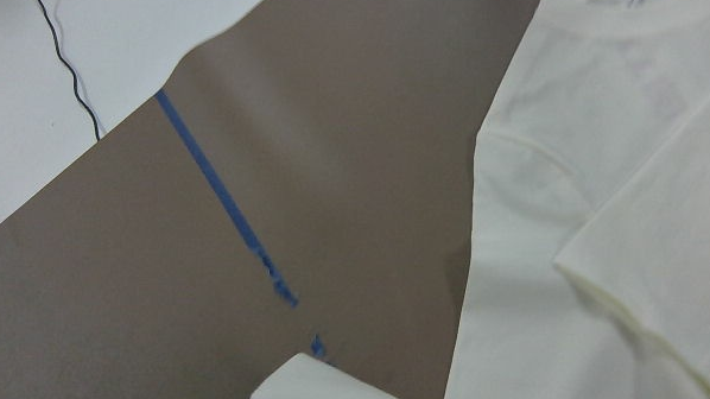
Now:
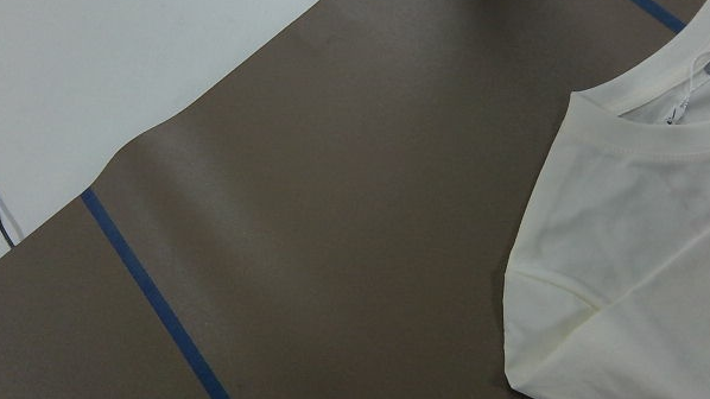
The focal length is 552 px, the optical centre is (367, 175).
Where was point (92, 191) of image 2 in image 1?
[163, 91]
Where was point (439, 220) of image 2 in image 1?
[428, 98]
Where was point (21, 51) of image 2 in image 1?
[118, 6]
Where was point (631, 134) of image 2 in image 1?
[594, 18]
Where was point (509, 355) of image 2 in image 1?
[476, 202]
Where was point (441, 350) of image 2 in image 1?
[422, 198]
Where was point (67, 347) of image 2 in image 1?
[142, 206]
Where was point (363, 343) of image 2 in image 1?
[362, 195]
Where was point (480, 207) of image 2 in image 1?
[461, 85]
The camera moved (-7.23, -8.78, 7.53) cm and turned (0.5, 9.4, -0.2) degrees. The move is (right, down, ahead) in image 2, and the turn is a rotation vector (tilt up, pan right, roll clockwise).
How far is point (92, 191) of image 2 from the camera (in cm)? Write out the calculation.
Match in image 1: (163, 91)
Lens distortion: small
Corrected for the turn = (163, 91) rotated by (-0.5, -9.4, 0.2) degrees = (53, 89)
Parallax in y = 89 - 191 = -102 px
Pixels from centre = 89 - 175 = -86 px
Depth = (focal length * move down - pixels from centre * move ahead) / parallax = (552 * (-8.78) - (-86) * 7.53) / (-102) = (-4846.56 - (-647.58)) / (-102) = -4198.98 / (-102) = 41.2 cm
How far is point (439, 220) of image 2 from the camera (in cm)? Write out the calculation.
Match in image 1: (428, 98)
Lens distortion: small
Corrected for the turn = (428, 98) rotated by (-0.5, -9.4, 0.2) degrees = (337, 103)
Parallax in y = 103 - 220 = -117 px
Pixels from centre = 103 - 175 = -72 px
Depth = (focal length * move down - pixels from centre * move ahead) / parallax = (552 * (-8.78) - (-72) * 7.53) / (-117) = (-4846.56 - (-542.16)) / (-117) = -4304.4 / (-117) = 36.8 cm
